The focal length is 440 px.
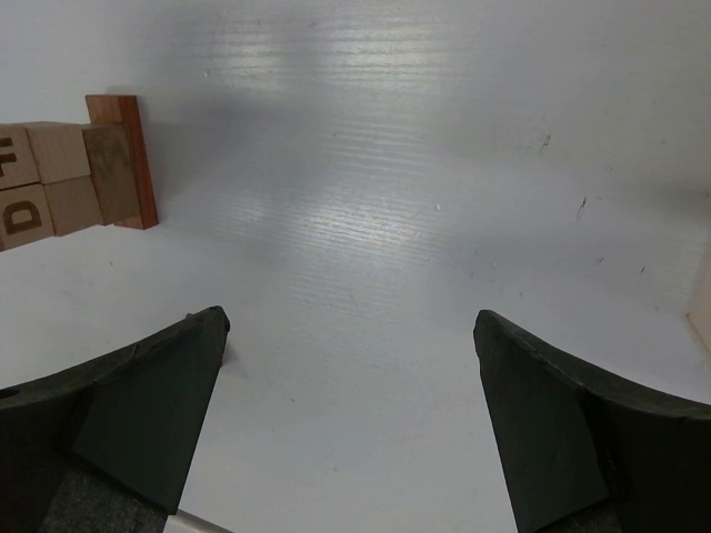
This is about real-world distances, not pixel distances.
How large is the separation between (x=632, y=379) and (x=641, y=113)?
0.454ft

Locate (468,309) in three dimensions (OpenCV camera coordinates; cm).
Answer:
(6.1, 2.6, 25.5)

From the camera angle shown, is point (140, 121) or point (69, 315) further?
point (69, 315)

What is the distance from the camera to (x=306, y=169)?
0.26 metres

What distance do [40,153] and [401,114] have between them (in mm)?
195

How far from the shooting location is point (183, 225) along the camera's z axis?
0.31m

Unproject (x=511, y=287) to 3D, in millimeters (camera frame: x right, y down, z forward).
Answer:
(81, 13, 241)

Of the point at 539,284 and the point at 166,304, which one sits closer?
the point at 539,284

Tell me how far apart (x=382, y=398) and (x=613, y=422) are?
0.25 meters

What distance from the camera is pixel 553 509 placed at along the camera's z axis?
0.285ft

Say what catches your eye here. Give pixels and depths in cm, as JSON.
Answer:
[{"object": "tower", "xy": [77, 178], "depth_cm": 25.4}]

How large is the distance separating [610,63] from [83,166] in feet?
0.93

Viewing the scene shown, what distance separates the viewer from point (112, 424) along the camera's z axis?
8.5 cm

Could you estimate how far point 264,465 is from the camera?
37.7cm

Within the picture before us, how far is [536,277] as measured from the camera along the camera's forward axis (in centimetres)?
23.4

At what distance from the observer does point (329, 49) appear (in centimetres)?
22.9

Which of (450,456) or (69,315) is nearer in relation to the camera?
(450,456)

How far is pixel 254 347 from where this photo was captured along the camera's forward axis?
32.9cm
